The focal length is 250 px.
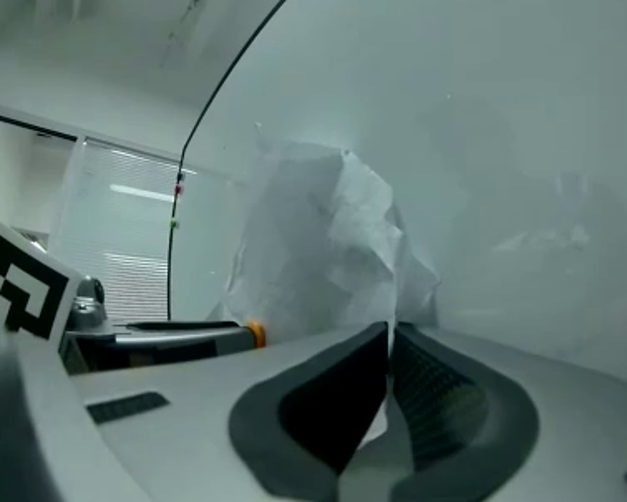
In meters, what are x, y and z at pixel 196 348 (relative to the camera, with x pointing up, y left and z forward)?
(-0.066, 0.080, 0.172)

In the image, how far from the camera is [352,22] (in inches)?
6.57

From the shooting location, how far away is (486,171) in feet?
0.278

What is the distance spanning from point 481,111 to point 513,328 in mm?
97

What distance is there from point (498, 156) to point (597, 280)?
0.064 m

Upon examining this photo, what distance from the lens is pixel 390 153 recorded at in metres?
0.127

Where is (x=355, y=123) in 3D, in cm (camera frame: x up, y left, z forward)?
(8.4, -2.5, 15.0)

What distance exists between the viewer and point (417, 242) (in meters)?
0.112

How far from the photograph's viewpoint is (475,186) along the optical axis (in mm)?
89

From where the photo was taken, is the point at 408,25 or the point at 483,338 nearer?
the point at 483,338

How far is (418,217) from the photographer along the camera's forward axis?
0.365ft

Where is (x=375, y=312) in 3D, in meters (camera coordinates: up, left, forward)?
(-0.036, -0.034, 0.141)

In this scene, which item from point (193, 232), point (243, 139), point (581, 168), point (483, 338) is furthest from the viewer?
point (193, 232)

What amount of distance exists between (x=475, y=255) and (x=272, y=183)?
17.9 centimetres

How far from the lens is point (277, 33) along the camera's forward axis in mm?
309

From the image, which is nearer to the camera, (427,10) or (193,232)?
(427,10)

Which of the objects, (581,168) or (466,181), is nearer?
(581,168)

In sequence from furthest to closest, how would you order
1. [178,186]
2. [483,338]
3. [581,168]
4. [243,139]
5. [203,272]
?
[178,186] → [203,272] → [243,139] → [483,338] → [581,168]

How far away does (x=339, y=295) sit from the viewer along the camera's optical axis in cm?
16.0

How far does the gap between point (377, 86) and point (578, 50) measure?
0.391 feet

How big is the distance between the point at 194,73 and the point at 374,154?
112.34 inches

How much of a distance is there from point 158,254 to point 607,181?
79.24 inches

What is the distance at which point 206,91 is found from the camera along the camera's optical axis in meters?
2.201
